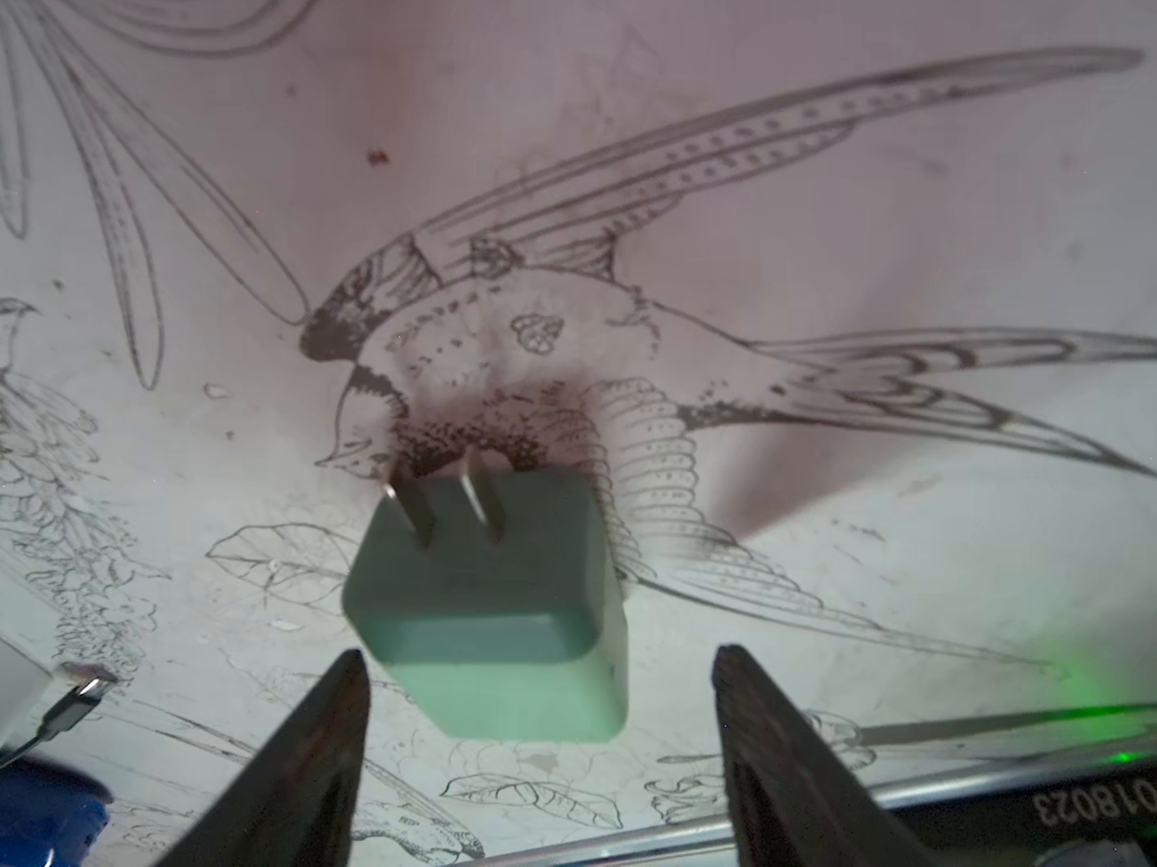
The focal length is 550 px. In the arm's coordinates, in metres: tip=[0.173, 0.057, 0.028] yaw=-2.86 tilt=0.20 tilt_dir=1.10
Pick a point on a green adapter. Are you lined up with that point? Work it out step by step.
Green adapter: pixel (492, 618)
Where the gripper would land: (543, 682)
Offset right in the picture: about -0.007 m
Offset up in the picture: about 0.021 m
Picture right, in the arm's axes = (cos(yaw), sin(yaw)) = (cos(-2.86), sin(-2.86)) = (-0.961, -0.278)
Picture up, in the arm's axes = (-sin(yaw), cos(yaw)) = (0.278, -0.961)
Move = offset right * picture right + offset up * picture up = -0.007 * (-0.961, -0.278) + 0.021 * (0.278, -0.961) = (0.013, -0.018) m
New position = tip + move = (0.173, 0.057) + (0.013, -0.018) = (0.186, 0.039) m
Length of the move = sqrt(0.013^2 + (-0.018)^2) = 0.022 m
Lined up (within 0.02 m)? 0.022 >= 0.02, so no
